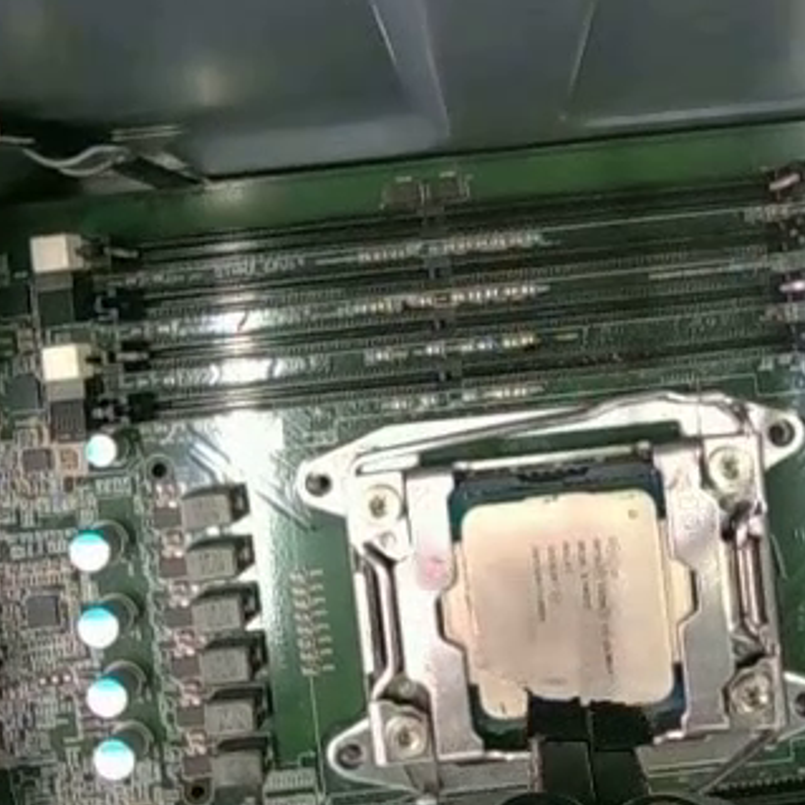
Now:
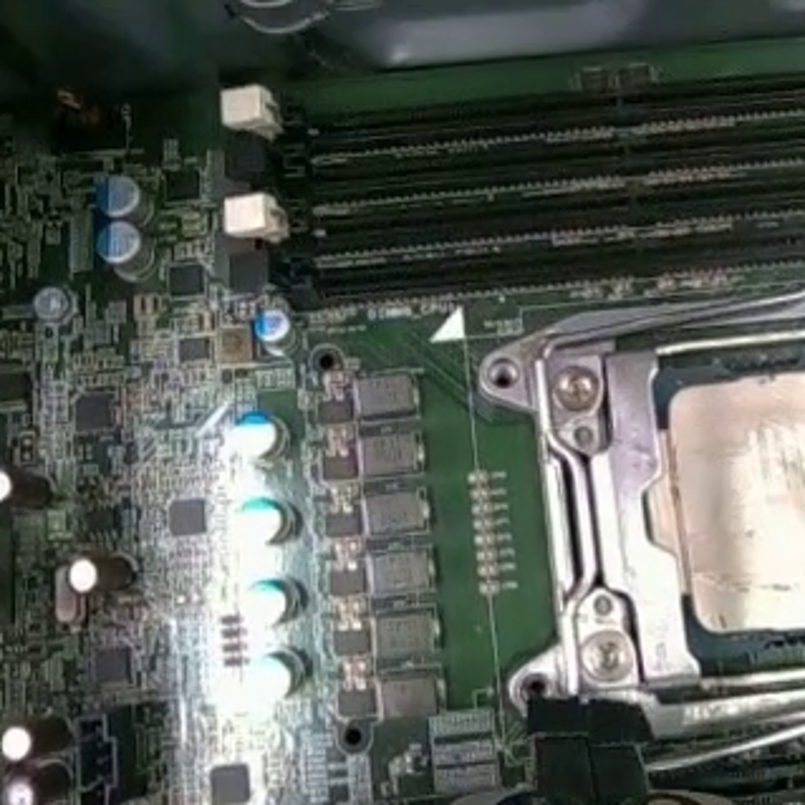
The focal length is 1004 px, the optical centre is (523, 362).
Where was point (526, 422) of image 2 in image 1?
[340, 525]
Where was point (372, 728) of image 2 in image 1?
[212, 785]
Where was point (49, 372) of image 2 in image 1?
out of view
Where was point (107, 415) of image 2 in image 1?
out of view
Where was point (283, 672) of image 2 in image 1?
[129, 752]
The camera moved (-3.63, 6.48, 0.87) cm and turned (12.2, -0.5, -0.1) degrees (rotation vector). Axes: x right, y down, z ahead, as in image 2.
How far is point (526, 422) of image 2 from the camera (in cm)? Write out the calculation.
Same point in image 1: (340, 525)
Lens distortion: small
Without the rotation = (340, 525) rotated by (-12.2, 0.5, 0.1) degrees = (338, 755)
Parallax in y = 755 - 422 = 333 px
Pixels from centre = 755 - 362 = 393 px
Depth = (focal length * move down - pixels from centre * move ahead) / parallax = (1004 * 6.48 - 393 * 0.87) / 333 = (6505.92 - 341.91) / 333 = 6164.01 / 333 = 18.5 cm
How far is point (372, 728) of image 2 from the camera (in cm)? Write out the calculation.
Same point in image 1: (212, 785)
Lens distortion: small
Without the rotation = (212, 785) rotated by (-12.2, 0.5, 0.1) degrees = (182, 1064)
Parallax in y = 1064 - 728 = 336 px
Pixels from centre = 1064 - 362 = 702 px
Depth = (focal length * move down - pixels from centre * move ahead) / parallax = (1004 * 6.48 - 702 * 0.87) / 336 = (6505.92 - 610.74) / 336 = 5895.18 / 336 = 17.5 cm
